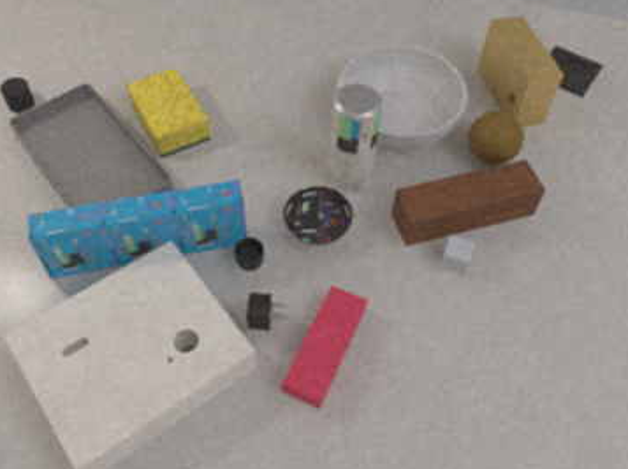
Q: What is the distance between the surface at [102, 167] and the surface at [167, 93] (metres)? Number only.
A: 0.124
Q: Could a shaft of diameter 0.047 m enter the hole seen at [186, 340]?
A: no
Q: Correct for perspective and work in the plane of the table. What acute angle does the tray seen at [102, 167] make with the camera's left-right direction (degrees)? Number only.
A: 51
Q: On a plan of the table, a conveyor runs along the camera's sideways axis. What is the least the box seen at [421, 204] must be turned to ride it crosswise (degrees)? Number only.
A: 71
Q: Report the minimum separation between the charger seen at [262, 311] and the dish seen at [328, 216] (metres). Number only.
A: 0.081
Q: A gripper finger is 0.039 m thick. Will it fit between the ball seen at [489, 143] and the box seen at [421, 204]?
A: no
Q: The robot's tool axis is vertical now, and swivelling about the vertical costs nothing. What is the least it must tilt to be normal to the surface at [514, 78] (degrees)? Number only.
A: 89
